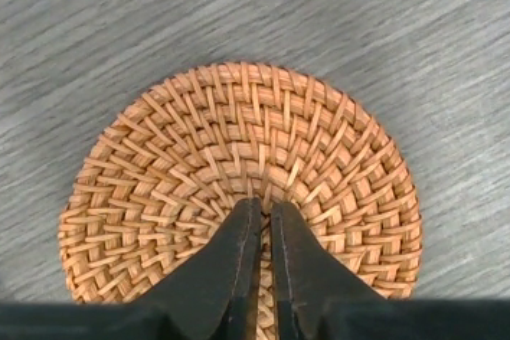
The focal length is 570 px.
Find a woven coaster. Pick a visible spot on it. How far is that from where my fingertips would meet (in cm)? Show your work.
Where the fingertips would meet: at (264, 214), depth ≈ 14.9 cm
Woven coaster: at (218, 136), depth ≈ 15.1 cm
Forward = object depth - fingertip depth = 15.1 - 14.9 = 0.2 cm
Right of the fingertips ≈ -1.2 cm
Down from the fingertips ≈ -2.1 cm
Total distance = sqrt(forward^2 + right^2 + down^2) = sqrt(0.2^2 + (-1.2)^2 + (-2.1)^2) = 2.4 cm
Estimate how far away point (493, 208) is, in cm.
15.8
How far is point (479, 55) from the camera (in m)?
0.15
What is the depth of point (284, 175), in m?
0.15
